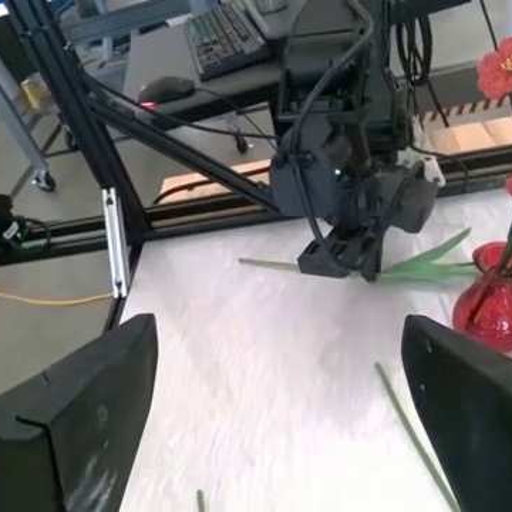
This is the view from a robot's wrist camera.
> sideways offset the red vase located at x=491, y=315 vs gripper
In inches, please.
9 inches right, approximately.
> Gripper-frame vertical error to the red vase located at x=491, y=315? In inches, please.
Move 6 inches down.
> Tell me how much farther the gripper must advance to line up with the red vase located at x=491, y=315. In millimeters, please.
283 millimeters forward.
